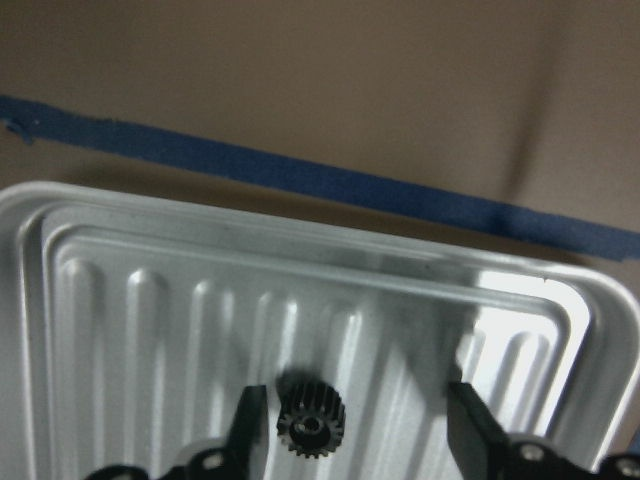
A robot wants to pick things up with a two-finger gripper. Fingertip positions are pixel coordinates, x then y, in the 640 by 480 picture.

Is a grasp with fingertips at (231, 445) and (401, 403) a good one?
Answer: Yes

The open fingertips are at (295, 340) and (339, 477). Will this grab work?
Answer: Yes

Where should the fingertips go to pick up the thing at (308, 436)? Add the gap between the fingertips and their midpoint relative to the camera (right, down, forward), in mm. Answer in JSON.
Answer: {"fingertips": [[246, 409], [377, 418]], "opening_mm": 44, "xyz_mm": [-3, 58, 156]}

